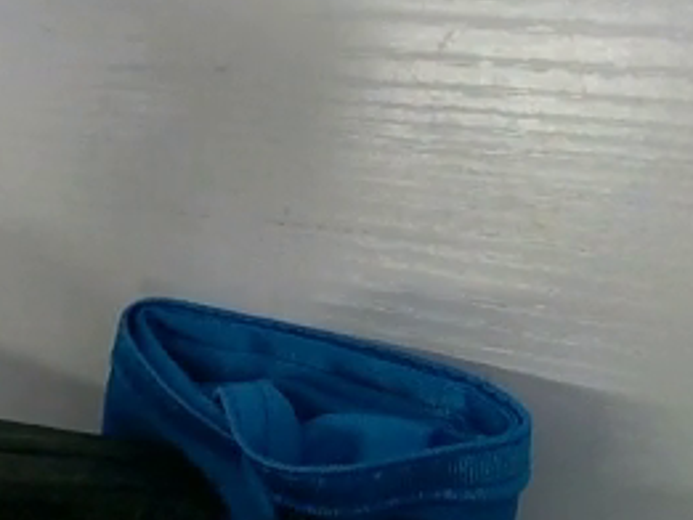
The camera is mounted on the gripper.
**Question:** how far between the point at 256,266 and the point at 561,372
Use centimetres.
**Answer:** 5

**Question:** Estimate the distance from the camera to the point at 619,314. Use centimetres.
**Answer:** 16

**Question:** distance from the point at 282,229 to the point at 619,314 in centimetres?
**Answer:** 6

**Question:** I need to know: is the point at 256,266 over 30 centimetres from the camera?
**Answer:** No.

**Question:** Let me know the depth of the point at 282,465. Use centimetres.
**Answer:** 14

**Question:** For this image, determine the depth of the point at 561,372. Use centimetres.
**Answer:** 16

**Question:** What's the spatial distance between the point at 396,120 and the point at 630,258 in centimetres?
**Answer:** 4

